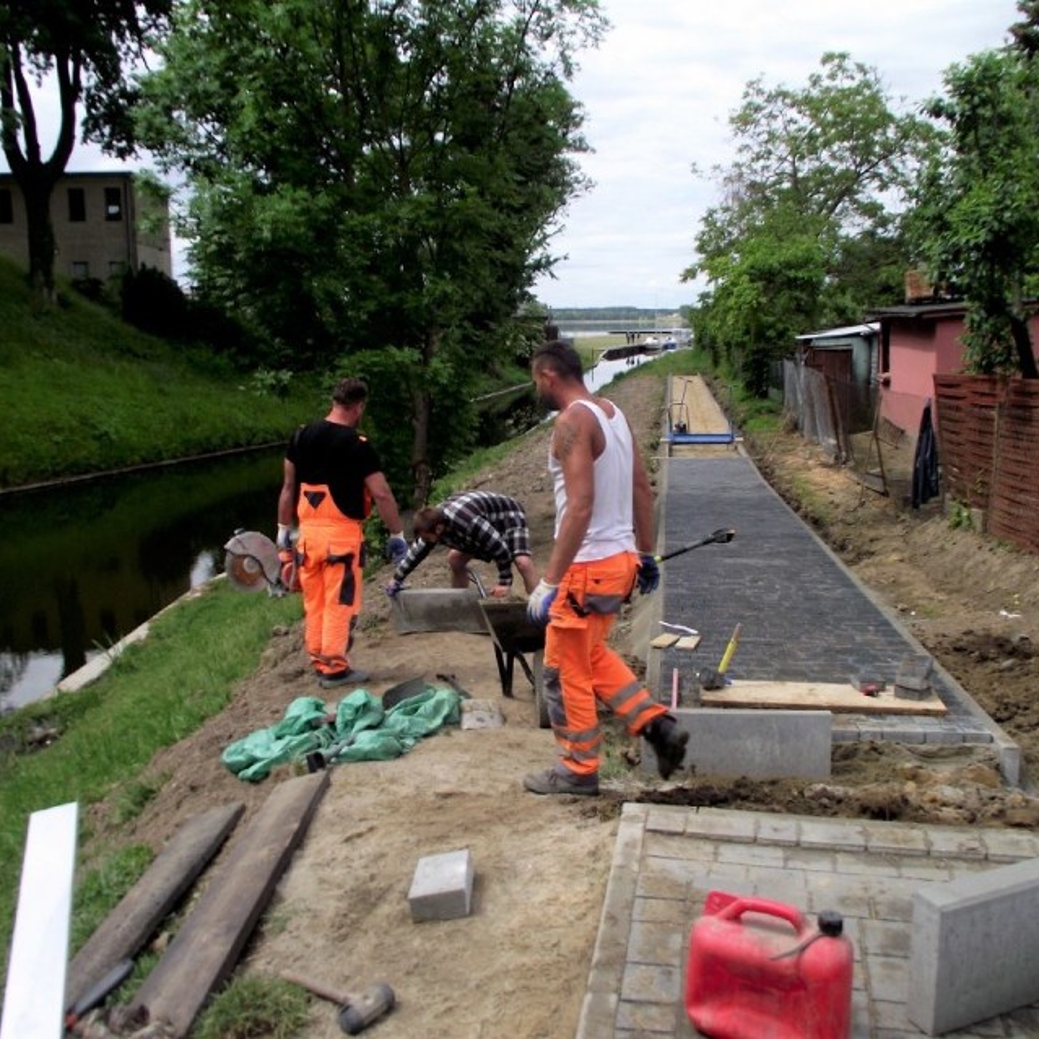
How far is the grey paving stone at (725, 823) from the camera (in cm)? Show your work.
Opposite edges: (687, 822), (756, 826)
Actual span across the view ~ 28.2 cm
Span in the image = sqrt((756 - 687)**2 + (826 - 822)**2) = 69 px
Focal length ~ 1090 px
Depth = focal length * actual span / span in the image = 1090 * 28.2 / 69 = 445.5 cm
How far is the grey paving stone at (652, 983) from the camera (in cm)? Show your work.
Opposite edges: (622, 981), (682, 984)
Actual span across the view ~ 19.1 cm
Span in the image = sqrt((682 - 622)**2 + (984 - 981)**2) = 60 px
Depth = focal length * actual span / span in the image = 1090 * 19.1 / 60 = 347.0 cm
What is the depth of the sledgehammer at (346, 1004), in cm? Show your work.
Opposite edges: (281, 978), (394, 992)
Actual span across the view ~ 36.8 cm
Span in the image = sqrt((394 - 281)**2 + (992 - 978)**2) = 114 px
Depth = focal length * actual span / span in the image = 1090 * 36.8 / 114 = 351.9 cm
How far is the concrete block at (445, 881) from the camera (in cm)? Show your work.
Opposite edges: (441, 852), (441, 921)
Actual span across the view ~ 25.0 cm
Span in the image = 921 - 852 = 69 px
Depth = focal length * actual span / span in the image = 1090 * 25.0 / 69 = 394.9 cm
